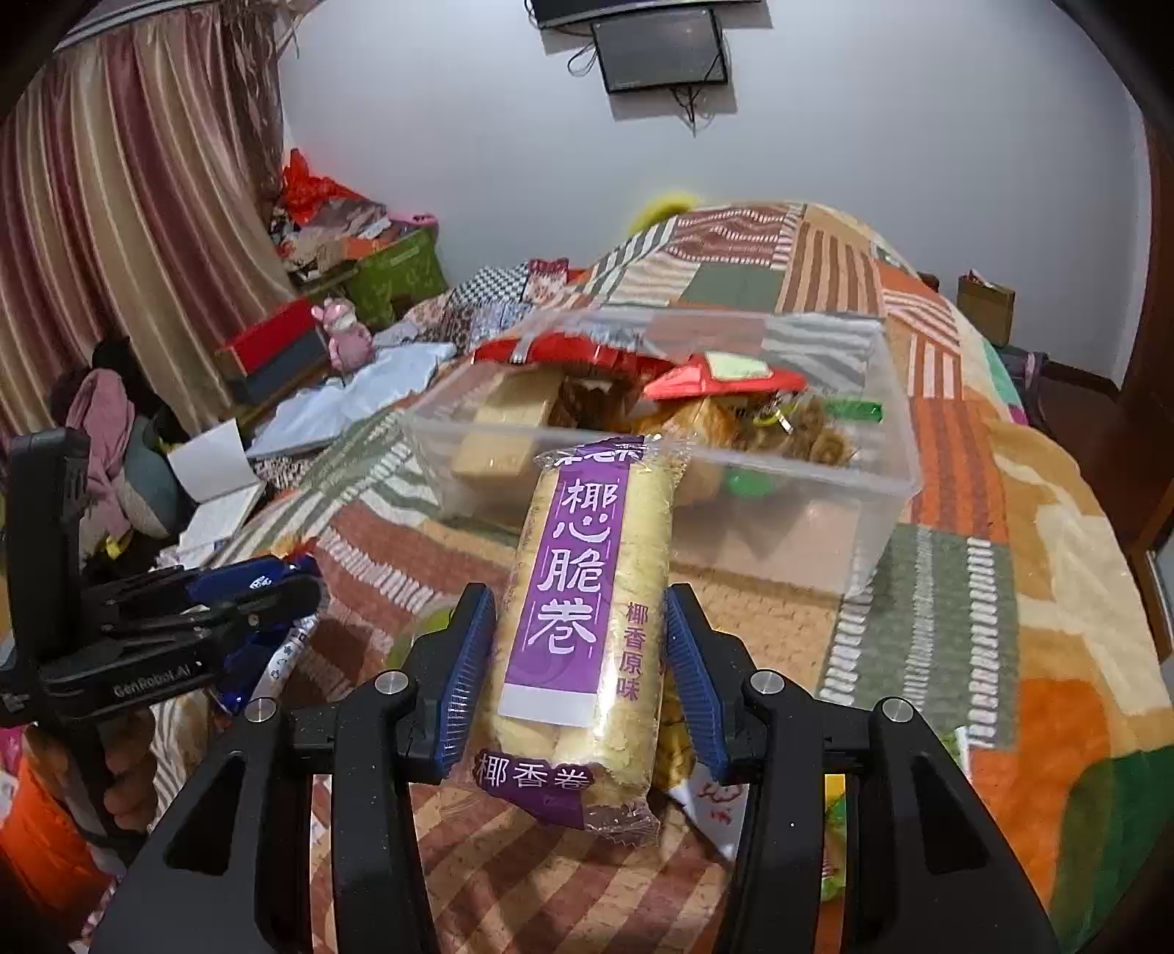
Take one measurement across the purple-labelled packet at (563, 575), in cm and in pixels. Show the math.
Physical span ≈ 2.0 cm
Edge pixels: (534, 570), (613, 585)
Apparent span = √((613 - 534)² + (585 - 570)²) = 80 px
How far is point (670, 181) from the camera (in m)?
1.262
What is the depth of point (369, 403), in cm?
71.3
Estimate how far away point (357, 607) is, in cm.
23.7
